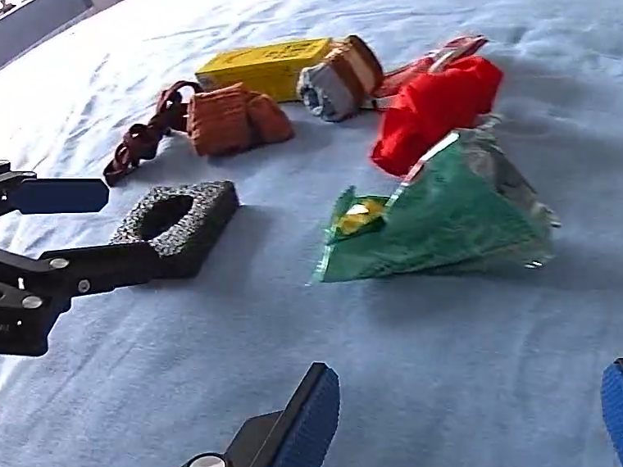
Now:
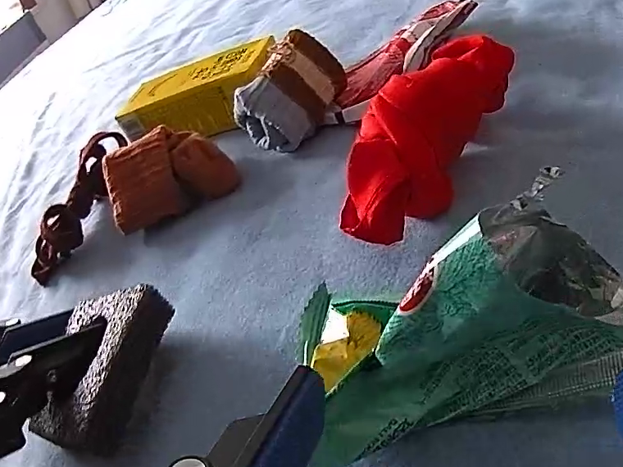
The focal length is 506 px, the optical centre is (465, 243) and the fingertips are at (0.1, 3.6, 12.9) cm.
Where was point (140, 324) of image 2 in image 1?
[221, 204]
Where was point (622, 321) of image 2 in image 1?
[534, 221]
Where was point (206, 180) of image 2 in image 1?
[269, 128]
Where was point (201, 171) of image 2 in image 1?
[266, 121]
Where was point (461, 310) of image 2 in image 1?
[438, 183]
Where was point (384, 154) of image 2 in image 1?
[407, 119]
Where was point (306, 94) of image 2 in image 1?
[354, 82]
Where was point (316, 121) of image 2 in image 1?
[357, 104]
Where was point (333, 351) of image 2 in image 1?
[353, 217]
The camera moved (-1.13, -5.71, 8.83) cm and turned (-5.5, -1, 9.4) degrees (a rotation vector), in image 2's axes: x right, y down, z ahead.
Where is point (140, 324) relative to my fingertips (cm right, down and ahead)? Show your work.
In image 1: (221, 204)
Lens distortion: too large to triangulate
Depth by eye ~ 15.6 cm
Right of the camera ~ -11.9 cm
Down from the camera ~ 3.0 cm
Offset = (right, down, depth) - fingertips = (-11.9, 3.0, 15.6) - (0.1, 3.6, 12.9) = (-12.0, -0.6, 2.7) cm
Between the fingers? no
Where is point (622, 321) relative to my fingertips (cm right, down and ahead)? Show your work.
In image 1: (534, 221)
Lens distortion: small
Without the rotation = (534, 221) rotated by (5.5, 1, -9.4) degrees = (535, 160)
Disparity in y = 160 - 321 = -161 px
Pixels from centre = 160 - 243 = -83 px
Depth = (focal length * move down - pixels from centre * move ahead) / disparity = (506 * (-5.71) - (-83) * 8.83) / (-161) = (-2889.26 - (-732.89)) / (-161) = -2156.37 / (-161) = 13.4 cm
Right of the camera ~ 4.3 cm
Down from the camera ~ 2.2 cm
Offset = (right, down, depth) - fingertips = (4.3, 2.2, 13.4) - (0.1, 3.6, 12.9) = (4.2, -1.4, 0.5) cm
Between the fingers? maybe
